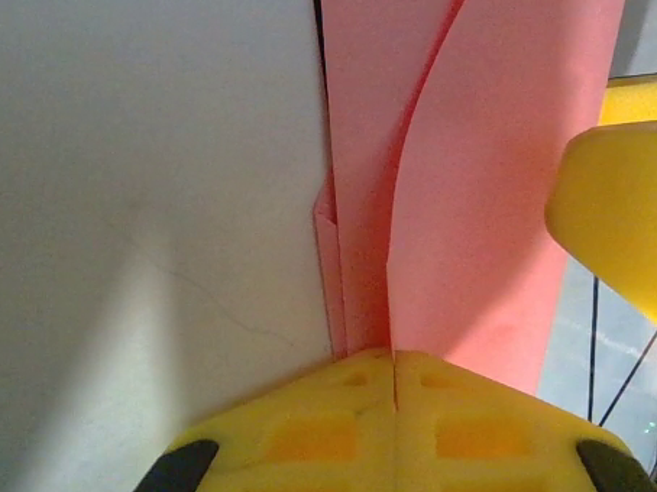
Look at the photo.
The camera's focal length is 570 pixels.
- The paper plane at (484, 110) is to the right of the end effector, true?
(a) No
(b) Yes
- b
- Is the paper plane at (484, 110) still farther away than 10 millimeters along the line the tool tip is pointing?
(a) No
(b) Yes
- b
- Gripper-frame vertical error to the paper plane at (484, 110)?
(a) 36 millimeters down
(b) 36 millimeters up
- b
